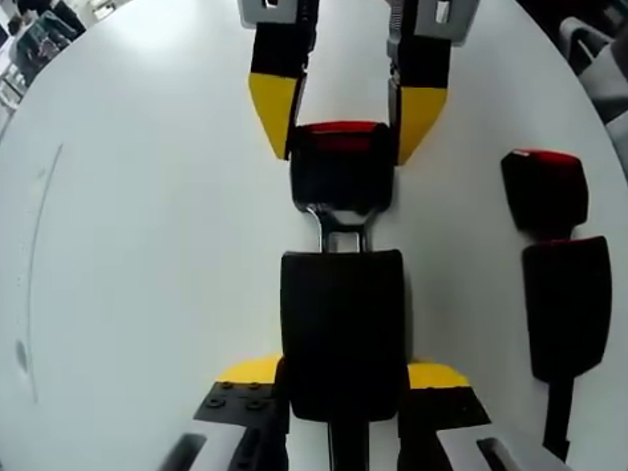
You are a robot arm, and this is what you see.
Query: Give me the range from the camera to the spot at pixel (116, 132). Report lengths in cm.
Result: It's about 19.2 cm away.
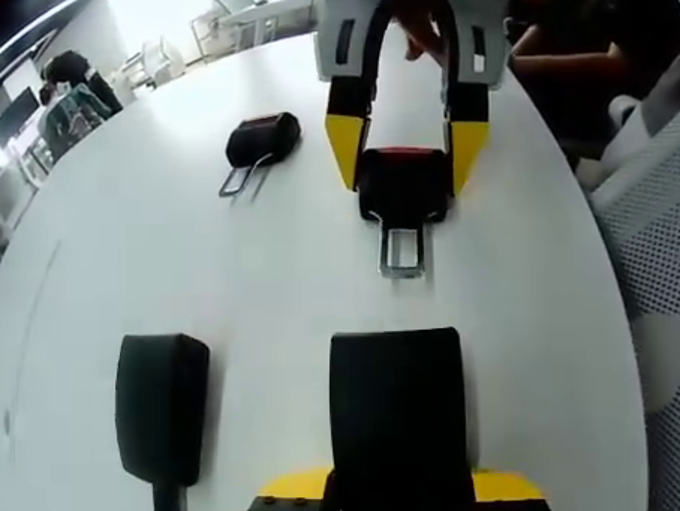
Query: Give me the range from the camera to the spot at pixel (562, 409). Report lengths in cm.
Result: It's about 10.0 cm away.
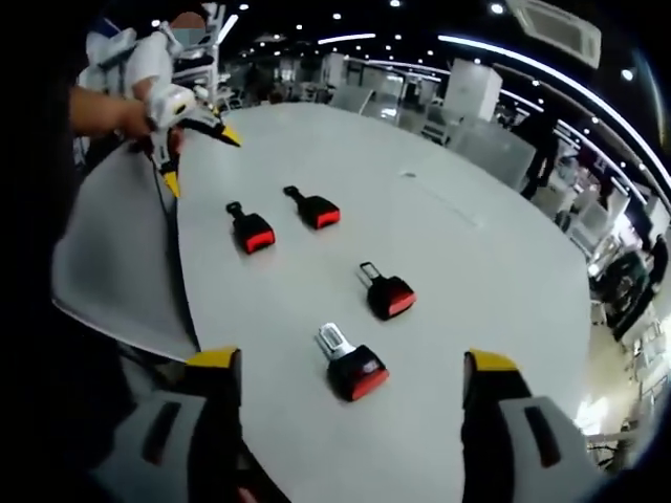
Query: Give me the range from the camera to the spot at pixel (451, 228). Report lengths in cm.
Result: It's about 42.7 cm away.
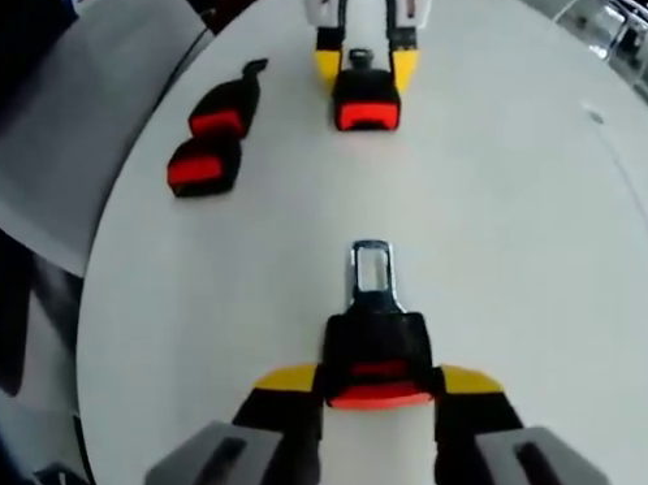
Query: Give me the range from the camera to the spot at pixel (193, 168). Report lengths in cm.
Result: It's about 16.4 cm away.
